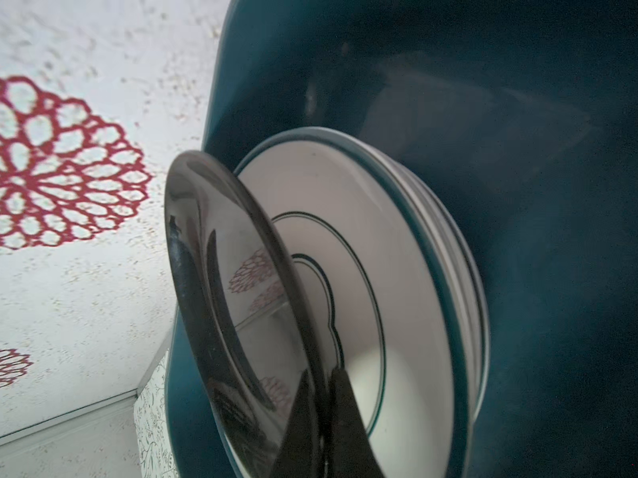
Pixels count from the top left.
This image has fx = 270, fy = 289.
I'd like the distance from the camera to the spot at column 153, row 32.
17.3 centimeters.
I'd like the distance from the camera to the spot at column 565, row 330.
10.5 centimeters.
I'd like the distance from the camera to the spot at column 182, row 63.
19.4 centimeters.
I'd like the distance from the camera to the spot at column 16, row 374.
43.0 centimeters.
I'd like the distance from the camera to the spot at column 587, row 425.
10.2 centimeters.
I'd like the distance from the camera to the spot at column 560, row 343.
10.6 centimeters.
